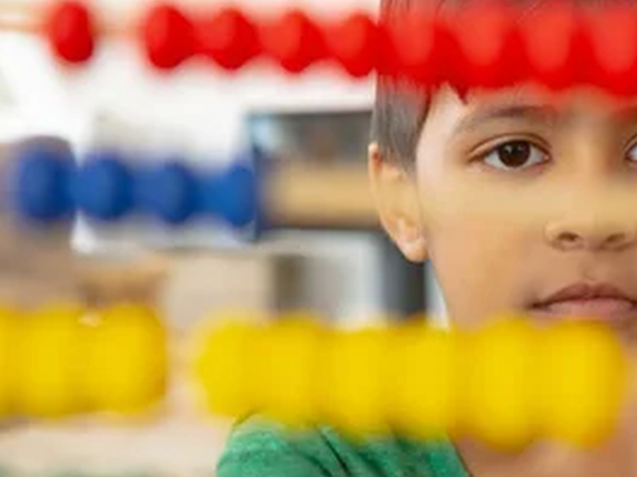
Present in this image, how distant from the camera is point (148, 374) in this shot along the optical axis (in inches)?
23.0

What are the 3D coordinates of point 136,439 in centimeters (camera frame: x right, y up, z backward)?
(-32, -36, -248)

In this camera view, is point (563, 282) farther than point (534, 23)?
Yes

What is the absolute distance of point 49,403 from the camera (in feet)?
1.91

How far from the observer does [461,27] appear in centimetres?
61

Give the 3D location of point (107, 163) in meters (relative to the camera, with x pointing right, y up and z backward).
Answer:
(-0.09, 0.03, -0.61)

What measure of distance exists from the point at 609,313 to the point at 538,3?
0.69ft

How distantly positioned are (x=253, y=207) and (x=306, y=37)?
97mm

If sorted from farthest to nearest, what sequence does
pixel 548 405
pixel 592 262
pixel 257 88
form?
1. pixel 257 88
2. pixel 592 262
3. pixel 548 405

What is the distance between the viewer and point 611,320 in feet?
2.79

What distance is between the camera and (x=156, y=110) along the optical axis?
20.6 feet

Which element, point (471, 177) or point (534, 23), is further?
point (471, 177)

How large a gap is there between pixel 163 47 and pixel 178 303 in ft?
16.8

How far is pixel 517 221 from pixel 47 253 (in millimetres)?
3720

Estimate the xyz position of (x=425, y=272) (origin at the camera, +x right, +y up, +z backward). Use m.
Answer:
(0.37, -0.12, -4.80)

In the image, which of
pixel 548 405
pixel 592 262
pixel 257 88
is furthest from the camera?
pixel 257 88

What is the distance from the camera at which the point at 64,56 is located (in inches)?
26.5

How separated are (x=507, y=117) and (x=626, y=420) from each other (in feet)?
1.00

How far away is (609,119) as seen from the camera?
33.4 inches

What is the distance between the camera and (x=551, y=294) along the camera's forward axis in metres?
0.86

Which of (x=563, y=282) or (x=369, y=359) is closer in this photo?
(x=369, y=359)

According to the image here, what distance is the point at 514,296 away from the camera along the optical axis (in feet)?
2.87

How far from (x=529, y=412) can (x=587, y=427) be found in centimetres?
2
